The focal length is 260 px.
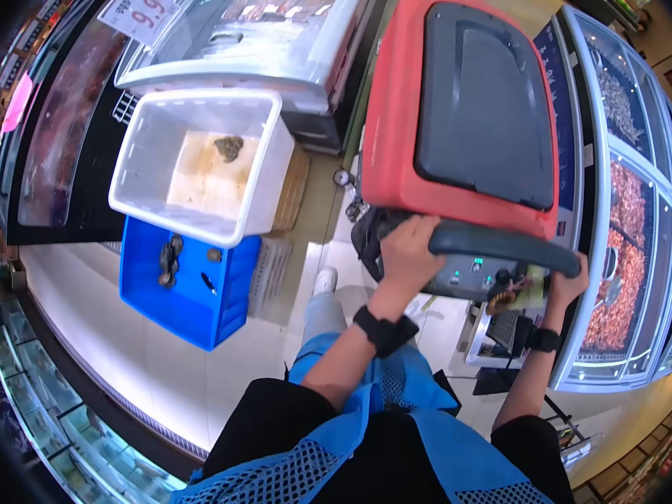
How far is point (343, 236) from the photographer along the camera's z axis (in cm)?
122.1

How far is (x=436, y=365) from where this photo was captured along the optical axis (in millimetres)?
1272

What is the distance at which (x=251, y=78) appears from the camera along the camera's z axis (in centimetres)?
58.5

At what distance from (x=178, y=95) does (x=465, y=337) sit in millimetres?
1736

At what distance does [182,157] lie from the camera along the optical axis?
0.961m

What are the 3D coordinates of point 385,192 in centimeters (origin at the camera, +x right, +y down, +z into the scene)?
(9.0, -11.0, 46.1)

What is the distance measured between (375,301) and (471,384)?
4.732 ft

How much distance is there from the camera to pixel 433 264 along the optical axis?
0.998 ft

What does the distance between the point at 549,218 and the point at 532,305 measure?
0.594 feet

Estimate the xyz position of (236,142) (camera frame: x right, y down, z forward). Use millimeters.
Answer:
(-416, -445, 936)

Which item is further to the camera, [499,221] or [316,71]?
[316,71]

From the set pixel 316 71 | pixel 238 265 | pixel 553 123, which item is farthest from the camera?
pixel 238 265

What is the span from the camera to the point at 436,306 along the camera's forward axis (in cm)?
123.9

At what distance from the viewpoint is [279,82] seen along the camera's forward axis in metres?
0.586

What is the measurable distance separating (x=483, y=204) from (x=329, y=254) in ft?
2.991

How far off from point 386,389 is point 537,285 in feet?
1.128

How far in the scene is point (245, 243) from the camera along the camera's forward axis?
2.864ft

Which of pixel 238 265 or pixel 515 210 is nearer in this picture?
pixel 515 210

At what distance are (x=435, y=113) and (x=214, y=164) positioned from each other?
0.947m

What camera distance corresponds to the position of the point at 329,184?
1199 mm

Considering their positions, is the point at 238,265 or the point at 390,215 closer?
the point at 390,215

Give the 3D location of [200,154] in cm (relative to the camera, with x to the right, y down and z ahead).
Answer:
(-61.6, -42.8, 98.6)

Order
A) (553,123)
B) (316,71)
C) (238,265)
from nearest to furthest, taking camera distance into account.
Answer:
(553,123) → (316,71) → (238,265)
